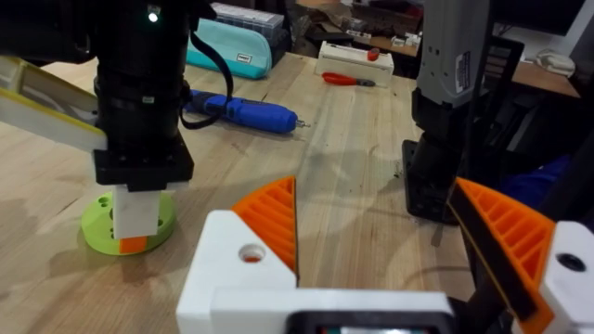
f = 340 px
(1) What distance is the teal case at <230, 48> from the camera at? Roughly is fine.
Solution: 0.74 meters
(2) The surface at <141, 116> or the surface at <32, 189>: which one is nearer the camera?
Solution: the surface at <141, 116>
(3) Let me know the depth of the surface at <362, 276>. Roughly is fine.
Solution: 0.35 meters
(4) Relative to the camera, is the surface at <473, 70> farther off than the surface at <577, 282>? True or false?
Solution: true
